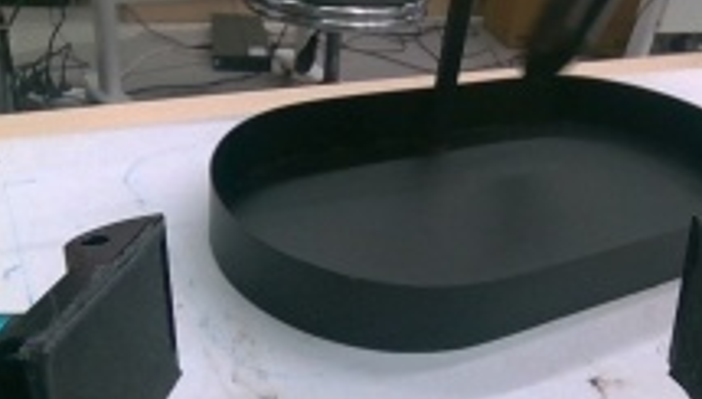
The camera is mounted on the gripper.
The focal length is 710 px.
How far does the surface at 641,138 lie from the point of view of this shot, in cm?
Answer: 42.7
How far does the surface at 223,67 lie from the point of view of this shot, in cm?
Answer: 220.4
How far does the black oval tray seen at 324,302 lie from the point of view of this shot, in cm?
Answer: 24.5
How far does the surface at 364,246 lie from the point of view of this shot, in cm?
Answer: 30.7
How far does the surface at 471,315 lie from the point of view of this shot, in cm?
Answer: 24.9
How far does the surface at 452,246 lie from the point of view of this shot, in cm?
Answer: 31.5
